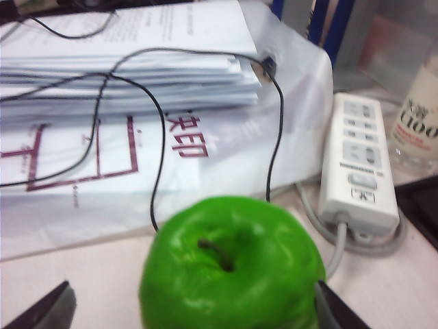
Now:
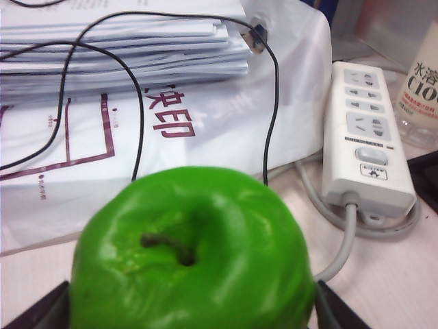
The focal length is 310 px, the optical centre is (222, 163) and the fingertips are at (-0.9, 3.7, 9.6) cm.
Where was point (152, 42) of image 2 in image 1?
[175, 75]
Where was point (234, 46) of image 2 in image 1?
[245, 79]
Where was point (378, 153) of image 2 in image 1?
[368, 179]
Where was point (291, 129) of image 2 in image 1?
[293, 155]
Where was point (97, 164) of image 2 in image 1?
[123, 178]
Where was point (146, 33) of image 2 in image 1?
[169, 66]
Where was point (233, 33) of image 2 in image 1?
[245, 66]
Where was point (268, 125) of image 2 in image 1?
[272, 149]
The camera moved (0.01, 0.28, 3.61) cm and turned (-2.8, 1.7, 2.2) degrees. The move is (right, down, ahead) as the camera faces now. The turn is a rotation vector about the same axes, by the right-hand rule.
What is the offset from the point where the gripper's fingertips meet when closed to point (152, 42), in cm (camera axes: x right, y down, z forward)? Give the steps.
Same point in image 1: (175, 75)
Lens distortion: small, but the parallax is too slight for a reliable depth
Depth ≈ 27.8 cm
Right of the camera ≈ -6.2 cm
Down from the camera ≈ -10.7 cm
Offset = (right, down, depth) - fingertips = (-6.2, -10.7, 27.8) - (-0.9, 3.7, 9.6) = (-5.3, -14.4, 18.2) cm
Would the fingertips close on that exact spot? no
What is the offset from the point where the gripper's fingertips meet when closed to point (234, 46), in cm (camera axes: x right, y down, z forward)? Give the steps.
Same point in image 1: (245, 79)
Lens distortion: small
With the camera's turn undone = (245, 79) rotated by (2.8, -1.7, -2.2) degrees = (232, 62)
Shift in y = 62 - 46 = 16 px
Pixels from centre = 62 - 163 = -101 px
Depth = (focal length * move down - pixels from centre * move ahead) / shift = (310 * 0.28 - (-101) * 3.61) / 16 = (86.8 - (-364.61)) / 16 = 451.41 / 16 = 28.2 cm
Right of the camera = (x - centre x) * depth / focal length = (234 - 222) * 28.2 / 310 = 1.1 cm
Down from the camera = (y - centre y) * depth / focal length = (46 - 163) * 28.2 / 310 = -10.6 cm
Offset = (right, down, depth) - fingertips = (1.1, -10.6, 28.2) - (-0.9, 3.7, 9.6) = (2.0, -14.3, 18.6) cm
Would the fingertips close on that exact spot? no
